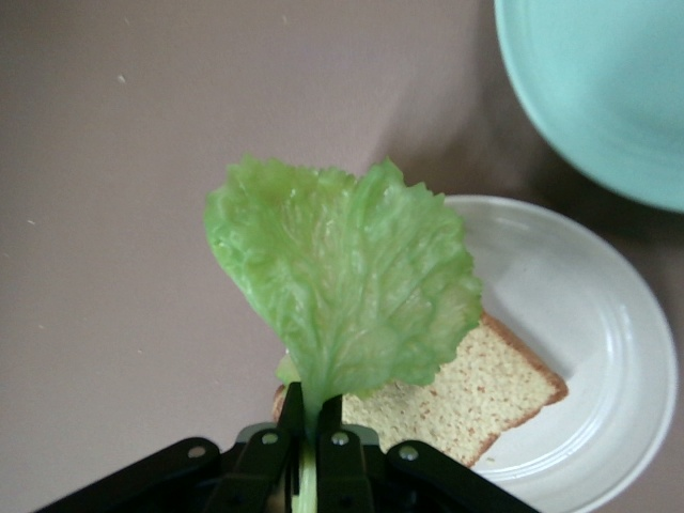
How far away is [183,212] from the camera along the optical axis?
0.271m

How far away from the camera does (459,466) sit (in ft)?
0.341

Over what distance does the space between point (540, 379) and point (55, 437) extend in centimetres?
40.5

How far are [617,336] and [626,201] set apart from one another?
0.068 m

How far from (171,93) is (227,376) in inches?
7.58

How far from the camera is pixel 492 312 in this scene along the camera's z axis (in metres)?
0.227

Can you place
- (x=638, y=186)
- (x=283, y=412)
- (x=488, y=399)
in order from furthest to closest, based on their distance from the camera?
(x=488, y=399)
(x=638, y=186)
(x=283, y=412)

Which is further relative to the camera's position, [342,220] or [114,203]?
[114,203]

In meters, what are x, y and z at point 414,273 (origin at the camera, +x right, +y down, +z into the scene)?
(0.024, 0.005, 0.146)

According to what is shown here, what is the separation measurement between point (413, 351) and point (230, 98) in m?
0.183

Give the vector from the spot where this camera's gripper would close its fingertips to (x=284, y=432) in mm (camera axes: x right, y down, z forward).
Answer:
(-7, -8, -42)

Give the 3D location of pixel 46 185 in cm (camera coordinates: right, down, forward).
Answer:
(-21.5, -5.3, 29.6)

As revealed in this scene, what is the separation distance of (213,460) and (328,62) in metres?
0.197

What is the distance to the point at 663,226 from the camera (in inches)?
7.80

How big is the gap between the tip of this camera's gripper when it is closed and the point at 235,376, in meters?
0.149

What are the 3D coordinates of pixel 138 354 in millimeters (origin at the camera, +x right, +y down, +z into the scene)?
(-158, 73, 314)

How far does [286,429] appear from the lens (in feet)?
0.407

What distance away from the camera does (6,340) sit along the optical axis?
0.351m

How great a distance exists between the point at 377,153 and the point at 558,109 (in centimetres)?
8.9

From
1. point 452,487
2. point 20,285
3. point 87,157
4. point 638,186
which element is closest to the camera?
point 452,487

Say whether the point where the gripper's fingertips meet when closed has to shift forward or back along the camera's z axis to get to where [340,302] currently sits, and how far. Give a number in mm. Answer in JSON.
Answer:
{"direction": "back", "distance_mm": 24}

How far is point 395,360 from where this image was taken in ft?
0.471

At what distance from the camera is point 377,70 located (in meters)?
0.216

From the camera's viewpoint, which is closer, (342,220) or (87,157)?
(342,220)

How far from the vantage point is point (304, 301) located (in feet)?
0.453

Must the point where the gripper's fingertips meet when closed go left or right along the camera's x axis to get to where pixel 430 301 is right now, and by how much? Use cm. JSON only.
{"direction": "right", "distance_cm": 4.1}
